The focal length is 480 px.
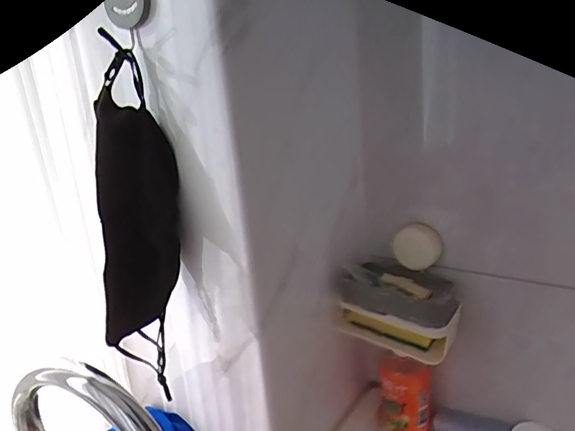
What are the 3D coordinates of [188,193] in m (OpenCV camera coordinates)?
(-0.100, -0.022, 0.483)

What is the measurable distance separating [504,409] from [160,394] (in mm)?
445

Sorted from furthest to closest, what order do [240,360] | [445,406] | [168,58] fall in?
1. [445,406]
2. [240,360]
3. [168,58]

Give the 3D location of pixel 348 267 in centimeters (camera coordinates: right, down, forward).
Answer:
(7.6, 6.6, 60.4)

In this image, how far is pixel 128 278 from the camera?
18.21 inches

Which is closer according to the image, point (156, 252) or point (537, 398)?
point (156, 252)

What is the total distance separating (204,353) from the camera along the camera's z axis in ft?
1.827

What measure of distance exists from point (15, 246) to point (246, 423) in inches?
12.87

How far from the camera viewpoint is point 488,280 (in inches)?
22.35

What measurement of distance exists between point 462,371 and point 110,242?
45.7 centimetres

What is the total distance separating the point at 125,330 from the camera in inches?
18.41

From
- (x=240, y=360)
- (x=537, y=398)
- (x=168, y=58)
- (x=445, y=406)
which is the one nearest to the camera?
(x=168, y=58)

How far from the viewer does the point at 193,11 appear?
40.7 cm

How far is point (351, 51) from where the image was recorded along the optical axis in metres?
0.596

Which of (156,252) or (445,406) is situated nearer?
(156,252)

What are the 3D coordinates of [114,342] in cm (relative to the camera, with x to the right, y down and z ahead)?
(-16.9, 12.4, 46.6)

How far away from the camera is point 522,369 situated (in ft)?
1.873

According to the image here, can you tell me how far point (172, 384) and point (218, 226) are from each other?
0.251m

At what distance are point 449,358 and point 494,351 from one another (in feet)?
0.188

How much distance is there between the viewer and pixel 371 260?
25.66 inches

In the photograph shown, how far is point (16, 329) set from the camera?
0.538 m

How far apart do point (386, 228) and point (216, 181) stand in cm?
27.0

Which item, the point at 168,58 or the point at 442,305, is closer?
the point at 168,58
